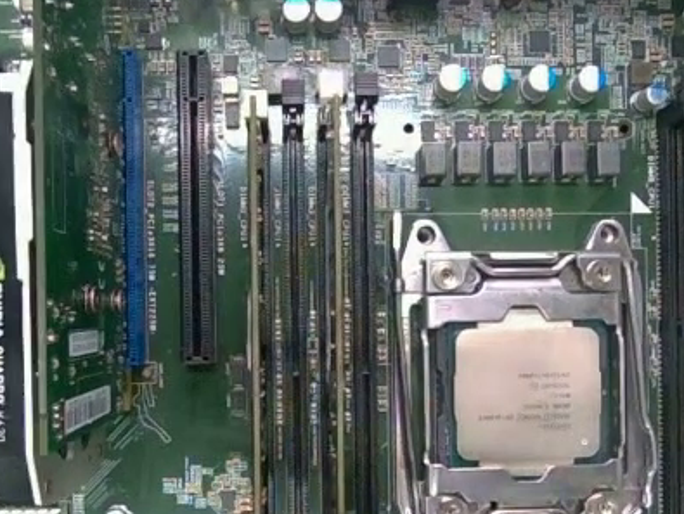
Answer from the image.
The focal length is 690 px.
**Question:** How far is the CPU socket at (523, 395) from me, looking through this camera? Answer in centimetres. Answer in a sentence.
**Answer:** It's about 19.9cm away.

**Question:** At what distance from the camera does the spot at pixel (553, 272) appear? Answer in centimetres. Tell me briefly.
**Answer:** 20.5cm.

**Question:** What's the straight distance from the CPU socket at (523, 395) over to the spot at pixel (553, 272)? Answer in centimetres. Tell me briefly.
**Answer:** Best guess: 3.7cm.

